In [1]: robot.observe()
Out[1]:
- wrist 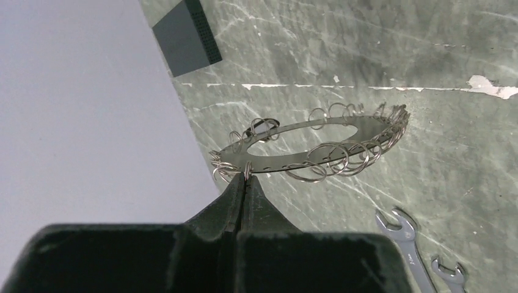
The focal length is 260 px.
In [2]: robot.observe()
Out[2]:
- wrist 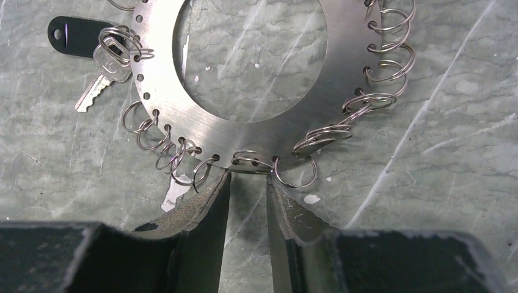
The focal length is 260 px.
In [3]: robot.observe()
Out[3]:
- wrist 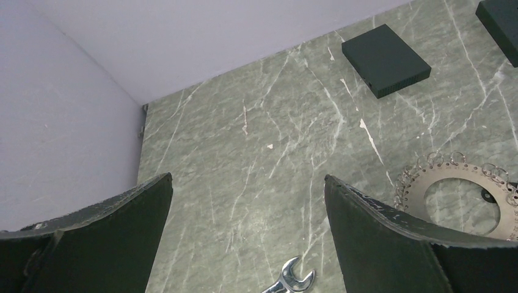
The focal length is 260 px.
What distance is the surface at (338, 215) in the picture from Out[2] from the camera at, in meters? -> Around 0.149 m.
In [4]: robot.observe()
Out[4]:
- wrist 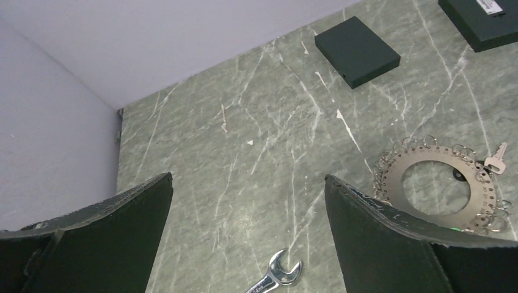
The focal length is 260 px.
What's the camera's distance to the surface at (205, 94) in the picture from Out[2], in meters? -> It's roughly 0.155 m from the lens.
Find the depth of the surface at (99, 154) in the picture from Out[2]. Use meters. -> 0.170 m.
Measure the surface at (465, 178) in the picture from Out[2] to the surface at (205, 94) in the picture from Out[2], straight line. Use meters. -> I'd say 0.148 m.
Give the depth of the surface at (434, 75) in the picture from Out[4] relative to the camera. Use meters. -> I'd say 0.469 m.
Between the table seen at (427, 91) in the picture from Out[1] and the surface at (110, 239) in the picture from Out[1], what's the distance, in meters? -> Around 0.264 m.
